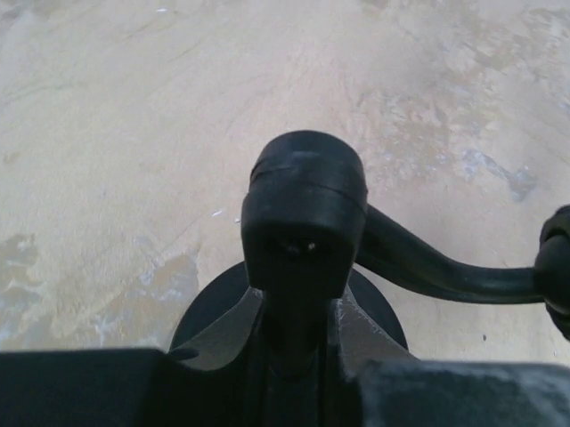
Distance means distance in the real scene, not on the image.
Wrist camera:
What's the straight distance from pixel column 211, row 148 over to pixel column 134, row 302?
roughly 10.8 cm

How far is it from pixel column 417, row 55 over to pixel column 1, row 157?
I get 31.3 cm.

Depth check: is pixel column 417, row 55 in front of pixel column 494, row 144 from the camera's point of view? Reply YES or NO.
NO

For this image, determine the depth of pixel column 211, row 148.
Roughly 25.7 cm from the viewpoint.

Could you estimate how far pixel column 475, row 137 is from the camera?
Roughly 27.9 cm from the viewpoint.

